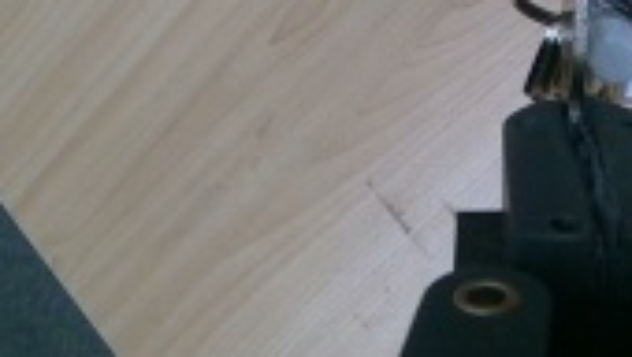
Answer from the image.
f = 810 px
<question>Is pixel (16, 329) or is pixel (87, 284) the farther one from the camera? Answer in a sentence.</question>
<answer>Ranking pixel (16, 329) and pixel (87, 284) by depth, the farther comes out as pixel (16, 329).</answer>
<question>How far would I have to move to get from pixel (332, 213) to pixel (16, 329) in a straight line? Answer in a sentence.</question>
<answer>Pixel (332, 213) and pixel (16, 329) are 1014 millimeters apart.</answer>
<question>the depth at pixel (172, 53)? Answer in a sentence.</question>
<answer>The range from the camera to pixel (172, 53) is 402 millimeters.</answer>
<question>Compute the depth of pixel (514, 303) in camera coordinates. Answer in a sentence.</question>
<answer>Pixel (514, 303) appears at a camera distance of 71 millimeters.</answer>
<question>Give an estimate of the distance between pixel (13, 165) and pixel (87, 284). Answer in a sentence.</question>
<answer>The 3D distance between pixel (13, 165) and pixel (87, 284) comes to 74 millimeters.</answer>
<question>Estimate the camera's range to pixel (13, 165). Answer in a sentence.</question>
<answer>The range from the camera to pixel (13, 165) is 443 millimeters.</answer>
